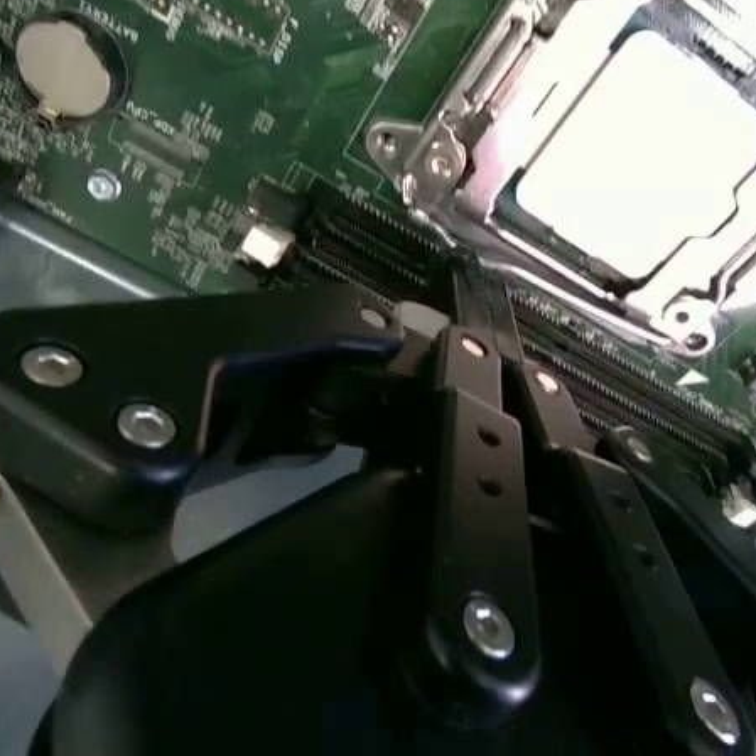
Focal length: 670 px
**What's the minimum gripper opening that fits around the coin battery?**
Approx. 2.3 cm

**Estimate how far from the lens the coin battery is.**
Approx. 14.1 cm

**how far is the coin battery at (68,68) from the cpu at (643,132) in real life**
Approx. 12.2 cm

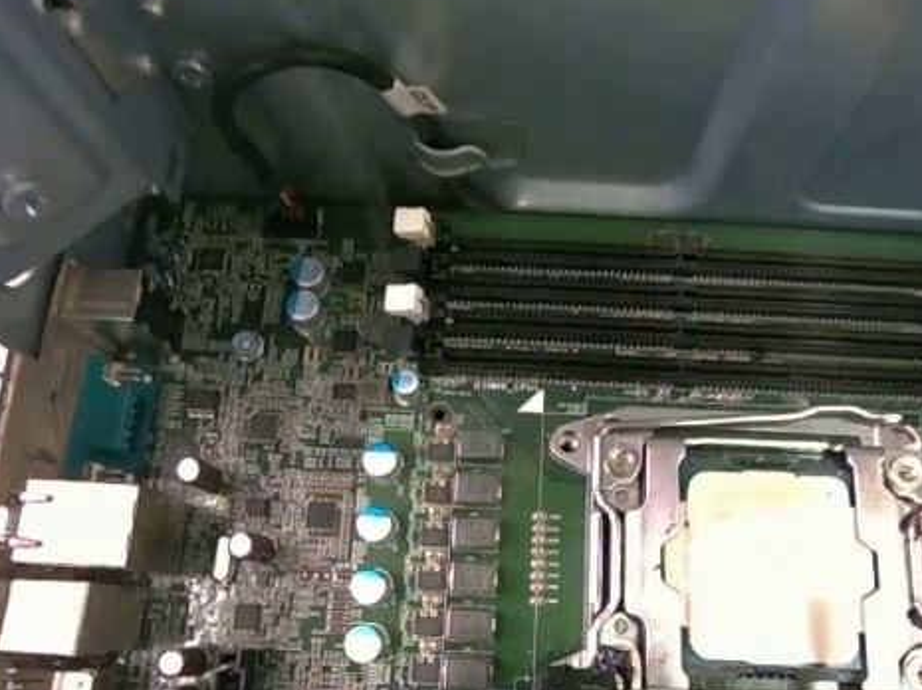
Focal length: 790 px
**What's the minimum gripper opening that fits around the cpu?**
Approx. 4.8 cm

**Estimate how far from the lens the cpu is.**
Approx. 18.1 cm

